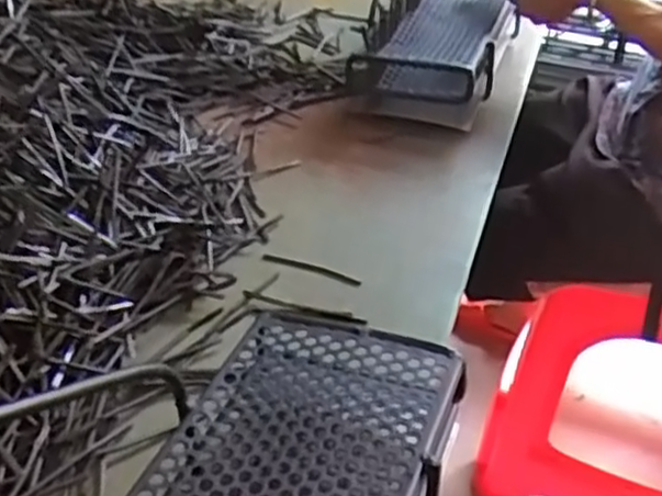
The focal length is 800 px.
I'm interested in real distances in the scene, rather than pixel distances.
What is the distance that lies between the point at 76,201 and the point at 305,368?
0.299 meters

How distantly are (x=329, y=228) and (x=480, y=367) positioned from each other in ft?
2.683

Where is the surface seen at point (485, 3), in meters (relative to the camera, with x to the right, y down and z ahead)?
(0.201, -0.317, 1.022)

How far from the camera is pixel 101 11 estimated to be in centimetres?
104.2

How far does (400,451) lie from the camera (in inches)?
17.51

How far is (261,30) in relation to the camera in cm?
119.1

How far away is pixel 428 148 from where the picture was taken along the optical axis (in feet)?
2.973

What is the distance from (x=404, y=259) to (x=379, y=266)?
0.027 meters

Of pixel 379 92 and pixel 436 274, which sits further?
pixel 379 92

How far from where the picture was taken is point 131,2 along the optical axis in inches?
42.69

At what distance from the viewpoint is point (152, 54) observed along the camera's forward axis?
1045 mm

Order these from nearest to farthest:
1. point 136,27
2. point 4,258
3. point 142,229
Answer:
point 4,258 → point 142,229 → point 136,27

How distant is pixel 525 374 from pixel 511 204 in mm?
265

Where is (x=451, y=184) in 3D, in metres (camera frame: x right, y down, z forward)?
(0.128, -0.067, 0.839)

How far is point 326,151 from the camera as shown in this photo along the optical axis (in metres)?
0.892

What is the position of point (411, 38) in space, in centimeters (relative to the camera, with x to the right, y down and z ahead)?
(9.9, -25.9, 98.0)

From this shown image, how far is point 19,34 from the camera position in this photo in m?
0.745

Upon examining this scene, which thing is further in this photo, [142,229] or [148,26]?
[148,26]

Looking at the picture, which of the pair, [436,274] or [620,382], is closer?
[436,274]

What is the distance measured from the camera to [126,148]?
30.36 inches

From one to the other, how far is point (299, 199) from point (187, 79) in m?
0.307

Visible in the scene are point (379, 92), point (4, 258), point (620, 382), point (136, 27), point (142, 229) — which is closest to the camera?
point (4, 258)

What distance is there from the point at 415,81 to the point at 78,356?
0.513 m
